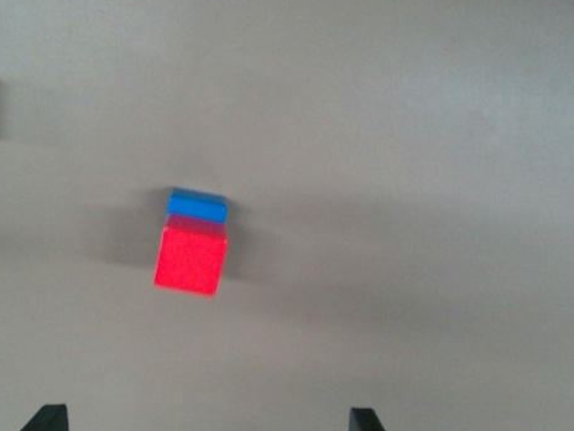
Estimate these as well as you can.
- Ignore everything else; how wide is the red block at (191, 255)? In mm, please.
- Approx. 50 mm.
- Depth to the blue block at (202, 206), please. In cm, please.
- Approx. 41.0 cm.
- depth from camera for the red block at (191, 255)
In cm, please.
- Approx. 37.2 cm.
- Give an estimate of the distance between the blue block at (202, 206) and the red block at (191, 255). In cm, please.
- Approx. 5.7 cm.
